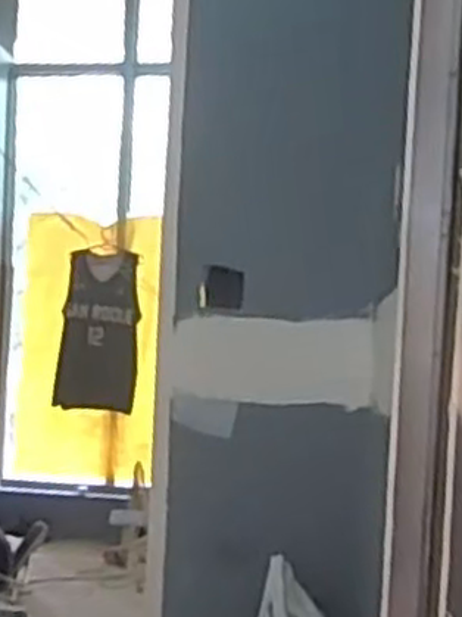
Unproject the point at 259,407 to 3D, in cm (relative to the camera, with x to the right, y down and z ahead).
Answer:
(6.5, 22.7, 229.2)

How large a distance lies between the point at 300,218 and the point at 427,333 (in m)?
0.572

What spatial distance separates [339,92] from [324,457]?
805 millimetres

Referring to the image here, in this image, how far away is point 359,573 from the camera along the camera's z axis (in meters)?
2.234

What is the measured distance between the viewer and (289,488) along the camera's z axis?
2.283m

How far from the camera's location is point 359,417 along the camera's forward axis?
7.413ft

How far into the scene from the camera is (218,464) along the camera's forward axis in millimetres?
2294

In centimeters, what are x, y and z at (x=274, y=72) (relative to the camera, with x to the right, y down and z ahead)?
(9.2, -52.3, 231.4)

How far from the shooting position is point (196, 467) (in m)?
2.295

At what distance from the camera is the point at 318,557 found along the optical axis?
225.5cm

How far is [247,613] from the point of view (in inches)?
88.47

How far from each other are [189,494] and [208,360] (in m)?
0.315

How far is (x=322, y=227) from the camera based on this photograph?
230.9 cm

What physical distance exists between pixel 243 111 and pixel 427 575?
1.114m

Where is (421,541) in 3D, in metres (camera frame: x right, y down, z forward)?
(0.339, 0.416, 1.797)

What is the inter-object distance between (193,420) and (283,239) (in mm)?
463

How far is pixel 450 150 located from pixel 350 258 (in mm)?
483

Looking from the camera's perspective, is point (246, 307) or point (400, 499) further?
point (246, 307)

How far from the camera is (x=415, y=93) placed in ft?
5.996
